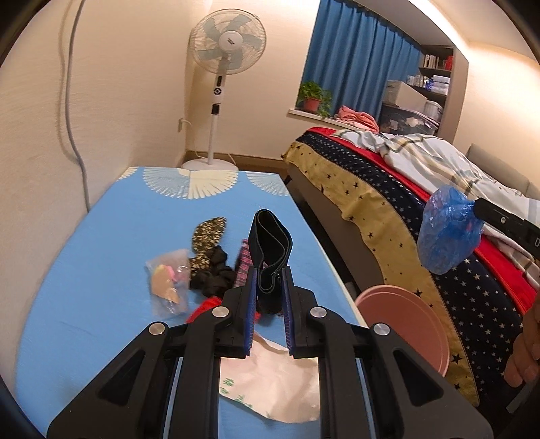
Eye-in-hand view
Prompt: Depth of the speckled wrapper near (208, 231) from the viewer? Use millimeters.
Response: about 349 mm

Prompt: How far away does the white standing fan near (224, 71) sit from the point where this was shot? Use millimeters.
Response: about 993 mm

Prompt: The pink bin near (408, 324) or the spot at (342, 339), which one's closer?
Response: the spot at (342, 339)

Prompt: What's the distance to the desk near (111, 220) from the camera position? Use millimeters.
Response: about 310 mm

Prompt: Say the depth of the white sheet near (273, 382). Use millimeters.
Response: about 167 mm

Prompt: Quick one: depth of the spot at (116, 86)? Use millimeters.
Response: about 304 mm

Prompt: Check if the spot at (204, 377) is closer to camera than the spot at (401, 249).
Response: yep

